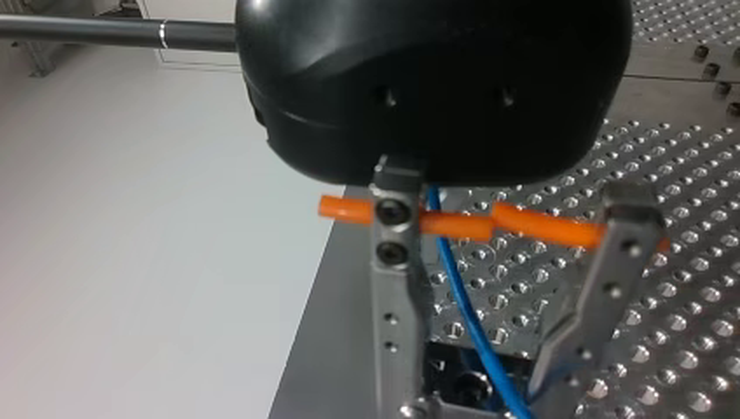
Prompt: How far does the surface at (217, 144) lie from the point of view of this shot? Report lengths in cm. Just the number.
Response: 161.1

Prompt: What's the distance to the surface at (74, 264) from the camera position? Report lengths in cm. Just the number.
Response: 125.5

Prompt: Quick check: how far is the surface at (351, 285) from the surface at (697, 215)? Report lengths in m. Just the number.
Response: 0.197

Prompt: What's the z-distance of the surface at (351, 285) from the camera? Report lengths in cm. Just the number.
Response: 26.6

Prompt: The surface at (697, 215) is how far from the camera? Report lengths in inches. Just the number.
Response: 11.7

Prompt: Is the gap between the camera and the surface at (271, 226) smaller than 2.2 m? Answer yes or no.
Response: yes

